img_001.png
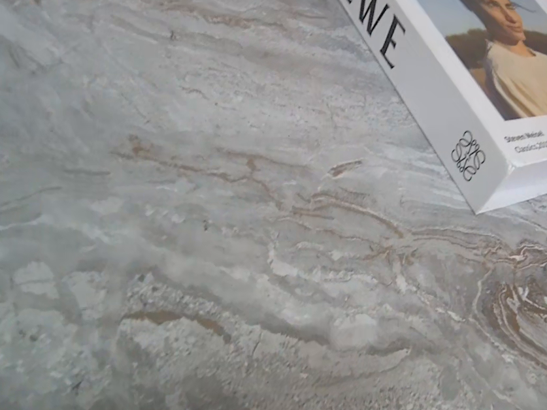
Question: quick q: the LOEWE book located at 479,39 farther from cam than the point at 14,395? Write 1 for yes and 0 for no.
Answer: 1

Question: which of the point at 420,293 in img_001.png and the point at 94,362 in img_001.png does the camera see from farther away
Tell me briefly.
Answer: The point at 420,293 in img_001.png is further.

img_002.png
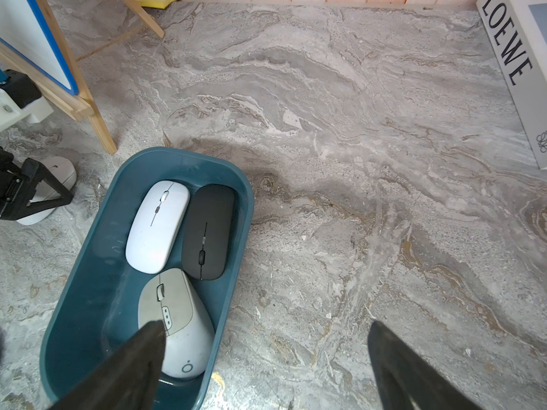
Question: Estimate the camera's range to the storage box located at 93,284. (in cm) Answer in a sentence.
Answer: The camera is 24.6 cm from the storage box located at 93,284.

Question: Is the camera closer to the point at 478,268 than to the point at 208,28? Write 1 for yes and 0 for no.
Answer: 1

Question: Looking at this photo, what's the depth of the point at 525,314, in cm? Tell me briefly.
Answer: It's about 25.6 cm away.

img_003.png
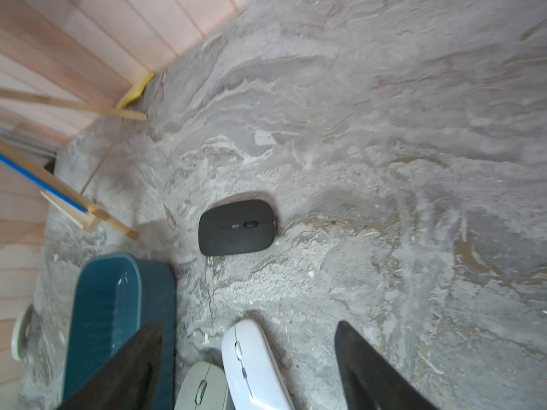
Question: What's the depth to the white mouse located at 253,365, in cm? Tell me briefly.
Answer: It's about 23.0 cm away.

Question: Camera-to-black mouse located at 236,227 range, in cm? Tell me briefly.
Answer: That's 27.4 cm.

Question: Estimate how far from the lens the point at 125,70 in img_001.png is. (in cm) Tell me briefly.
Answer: I'd say 26.1 cm.

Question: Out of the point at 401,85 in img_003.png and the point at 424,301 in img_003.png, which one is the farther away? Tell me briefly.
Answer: The farther one is the point at 401,85 in img_003.png.

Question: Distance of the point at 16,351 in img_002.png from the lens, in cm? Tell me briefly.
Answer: Looks like 27.2 cm.

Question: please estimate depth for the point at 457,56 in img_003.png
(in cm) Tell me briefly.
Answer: Maybe 21.9 cm.

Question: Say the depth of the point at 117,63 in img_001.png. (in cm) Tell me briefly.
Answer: Estimated at 26.3 cm.

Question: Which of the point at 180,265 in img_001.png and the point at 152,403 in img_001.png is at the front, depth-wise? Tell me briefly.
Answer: Going with the point at 152,403 in img_001.png.

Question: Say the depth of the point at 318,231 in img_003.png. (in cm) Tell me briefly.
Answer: About 24.7 cm.

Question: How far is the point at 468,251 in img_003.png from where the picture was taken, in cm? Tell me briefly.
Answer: Somewhere near 19.3 cm.

